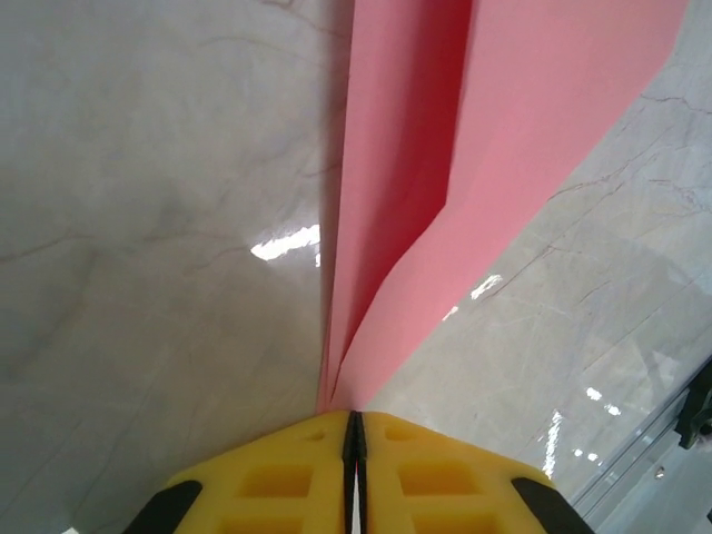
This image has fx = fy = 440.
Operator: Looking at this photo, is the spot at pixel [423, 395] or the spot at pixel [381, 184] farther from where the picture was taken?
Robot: The spot at pixel [423, 395].
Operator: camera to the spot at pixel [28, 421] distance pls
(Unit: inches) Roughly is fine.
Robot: 2 inches.
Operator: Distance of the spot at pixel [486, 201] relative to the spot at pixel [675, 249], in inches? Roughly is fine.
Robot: 5 inches.
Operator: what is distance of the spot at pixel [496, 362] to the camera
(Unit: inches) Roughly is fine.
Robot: 5 inches.
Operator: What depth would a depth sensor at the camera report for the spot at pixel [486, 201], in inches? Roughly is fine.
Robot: 4 inches.
